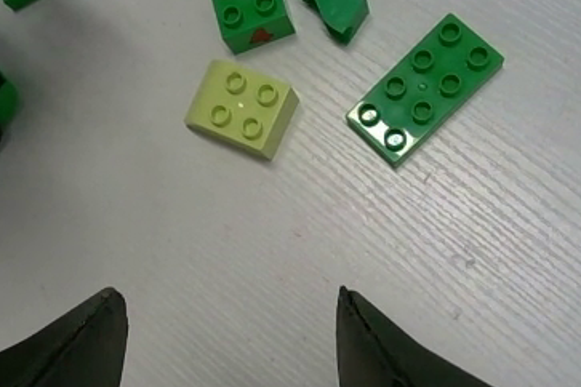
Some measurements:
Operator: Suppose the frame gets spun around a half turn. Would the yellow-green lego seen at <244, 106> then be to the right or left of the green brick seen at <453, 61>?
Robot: right
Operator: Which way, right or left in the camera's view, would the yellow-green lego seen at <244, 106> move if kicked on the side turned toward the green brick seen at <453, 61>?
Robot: left
